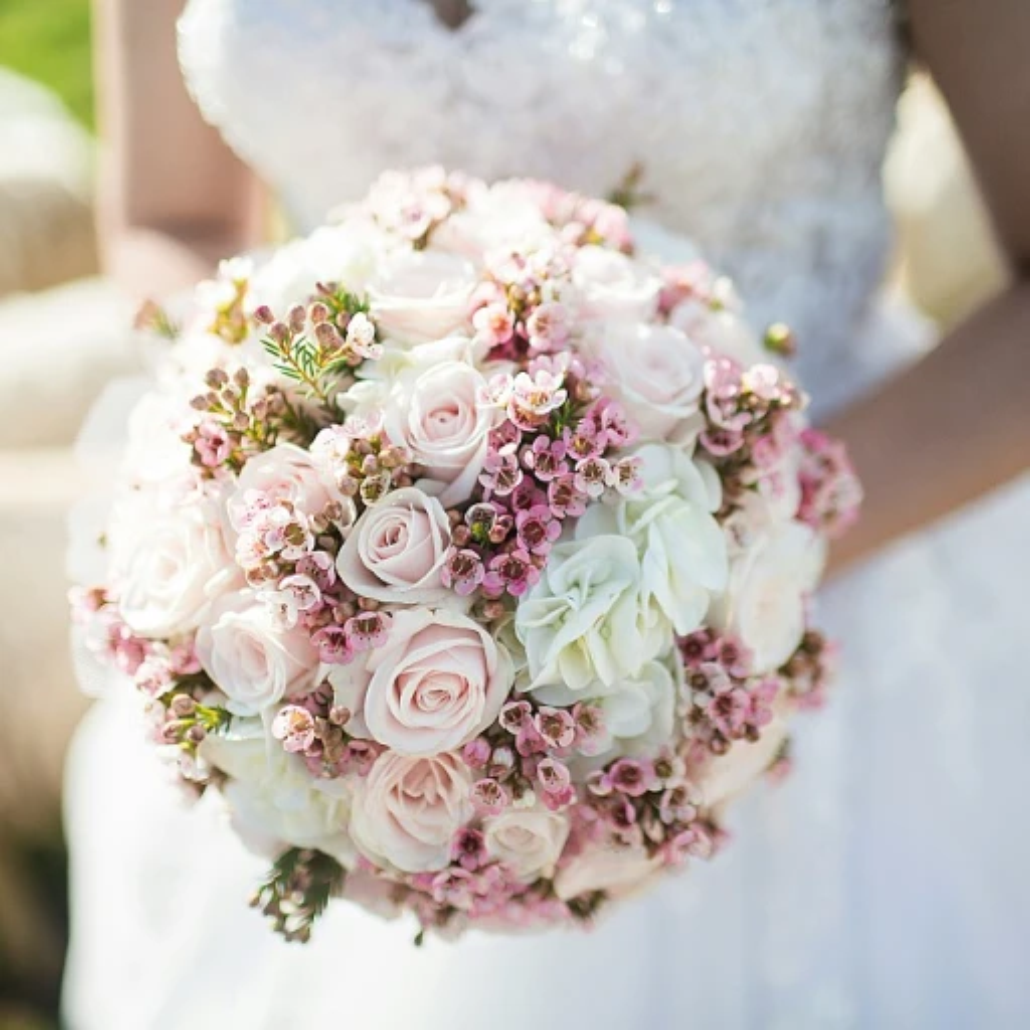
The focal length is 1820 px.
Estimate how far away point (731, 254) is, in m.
0.81
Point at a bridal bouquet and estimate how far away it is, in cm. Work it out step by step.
Location: (467, 556)
Opposite edges: (431, 924), (509, 182)
Span in pixels = sqrt((509 - 431)**2 + (924 - 182)**2) = 746 px
Real span ~ 23.9 cm
Depth = focal length * real span / span in pixels = 1820 * 23.9 / 746 = 58.3 cm
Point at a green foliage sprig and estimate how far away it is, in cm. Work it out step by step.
Location: (298, 892)
Opposite edges: (274, 928), (322, 853)
Span in pixels = sqrt((322 - 274)**2 + (928 - 853)**2) = 89 px
Real span ~ 3.0 cm
Depth = focal length * real span / span in pixels = 1820 * 3.0 / 89 = 61.3 cm
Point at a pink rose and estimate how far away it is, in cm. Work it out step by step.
Location: (427, 682)
Opposite edges: (351, 711), (507, 654)
Span in pixels = sqrt((507 - 351)**2 + (711 - 654)**2) = 166 px
Real span ~ 5.1 cm
Depth = focal length * real span / span in pixels = 1820 * 5.1 / 166 = 55.9 cm
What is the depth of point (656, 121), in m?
0.73
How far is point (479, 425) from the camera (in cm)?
56.0
